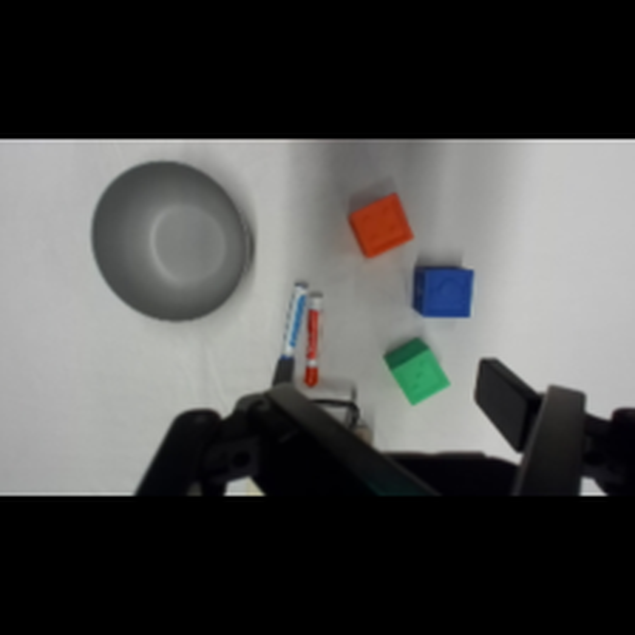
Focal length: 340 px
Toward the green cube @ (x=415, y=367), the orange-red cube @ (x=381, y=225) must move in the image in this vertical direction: down.
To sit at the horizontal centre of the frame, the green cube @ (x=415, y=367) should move left.
